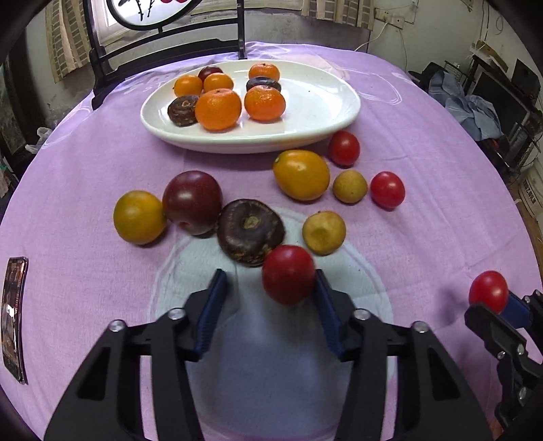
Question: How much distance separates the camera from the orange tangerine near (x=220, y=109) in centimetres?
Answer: 16.8 cm

